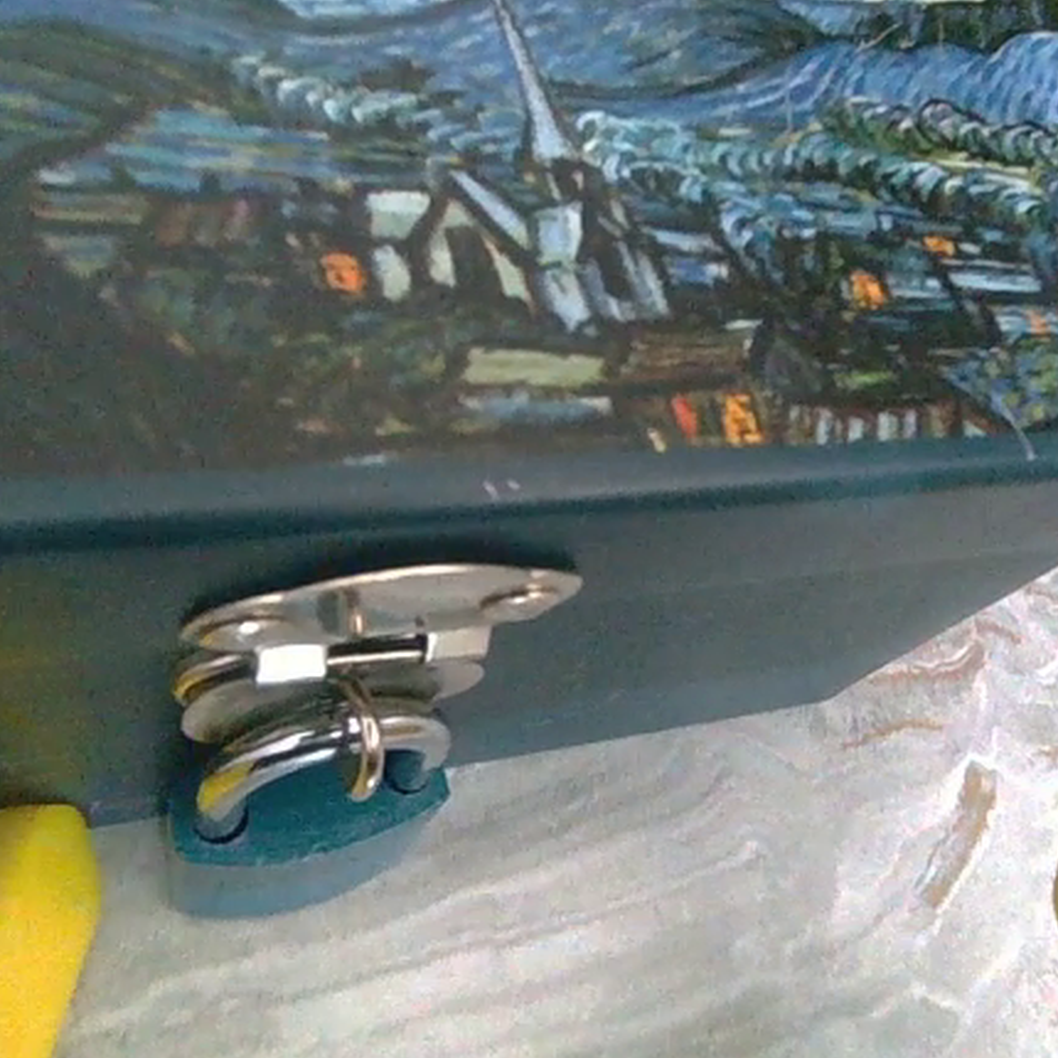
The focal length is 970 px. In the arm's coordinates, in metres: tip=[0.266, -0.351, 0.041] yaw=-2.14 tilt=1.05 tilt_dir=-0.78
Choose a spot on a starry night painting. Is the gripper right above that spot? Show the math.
Starry night painting: at (141, 188)
Where the gripper would land: (505, 902)
Offset right in the image ~ -0.044 m
Offset up in the image ~ 0.025 m
Image right, in the arm's axes = (cos(yaw), sin(yaw)) = (cos(-2.14), sin(-2.14)) = (-0.539, -0.842)
Image up, in the arm's axes = (-sin(yaw), cos(yaw)) = (0.842, -0.539)
Move = offset right * image right + offset up * image up = -0.044 * (-0.539, -0.842) + 0.025 * (0.842, -0.539) = (0.045, 0.024) m
Target = tip + move = (0.266, -0.351) + (0.045, 0.024) = (0.311, -0.327) m
Distance to move = sqrt(0.045**2 + 0.024**2) = 0.051 m
Lined up (within 0.02 m)? 0.051 >= 0.02, so no
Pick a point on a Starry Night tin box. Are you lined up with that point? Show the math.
Starry Night tin box: at (771, 274)
Where the gripper would land: (505, 902)
Offset right in the image ~ -0.004 m
Offset up in the image ~ 0.028 m
Image right, in the arm's axes = (cos(yaw), sin(yaw)) = (cos(-2.14), sin(-2.14)) = (-0.539, -0.842)
Image up, in the arm's axes = (-sin(yaw), cos(yaw)) = (0.842, -0.539)
Move = offset right * image right + offset up * image up = -0.004 * (-0.539, -0.842) + 0.028 * (0.842, -0.539) = (0.026, -0.012) m
Target = tip + move = (0.266, -0.351) + (0.026, -0.012) = (0.292, -0.363) m
Distance to move = sqrt(0.026**2 + (-0.012)**2) = 0.029 m
Lined up (within 0.02 m)? 0.029 >= 0.02, so no
